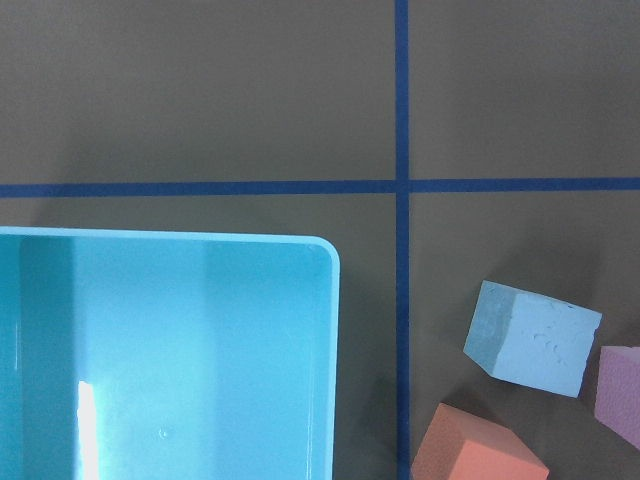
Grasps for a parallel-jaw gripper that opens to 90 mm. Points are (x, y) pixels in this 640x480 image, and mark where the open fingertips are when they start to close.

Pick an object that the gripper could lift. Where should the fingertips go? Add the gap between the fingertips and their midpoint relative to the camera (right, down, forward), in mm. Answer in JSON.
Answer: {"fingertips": [[492, 384], [555, 279]], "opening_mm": 88, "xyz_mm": [147, 65, 334]}

